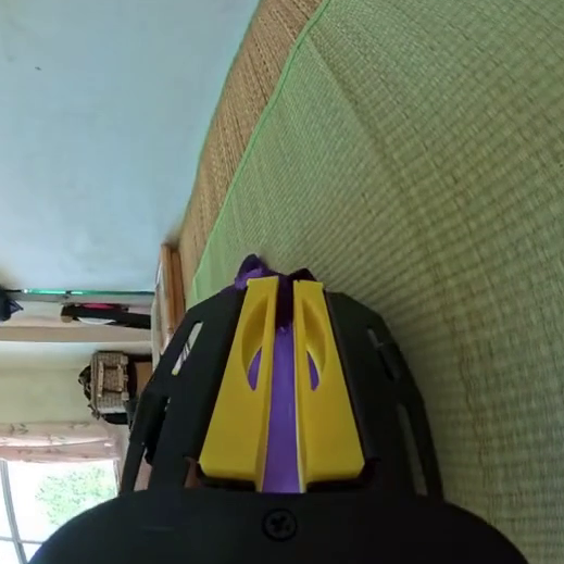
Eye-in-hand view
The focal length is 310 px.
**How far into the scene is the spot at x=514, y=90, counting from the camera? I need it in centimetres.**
Depth: 12.5 centimetres.

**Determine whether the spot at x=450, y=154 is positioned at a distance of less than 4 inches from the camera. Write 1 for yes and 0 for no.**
0

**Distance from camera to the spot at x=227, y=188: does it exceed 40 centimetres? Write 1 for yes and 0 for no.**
1

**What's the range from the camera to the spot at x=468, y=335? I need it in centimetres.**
Its depth is about 15.9 centimetres.

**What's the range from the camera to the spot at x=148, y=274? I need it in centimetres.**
About 151.8 centimetres.

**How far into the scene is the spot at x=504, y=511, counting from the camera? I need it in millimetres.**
Maybe 116 millimetres.

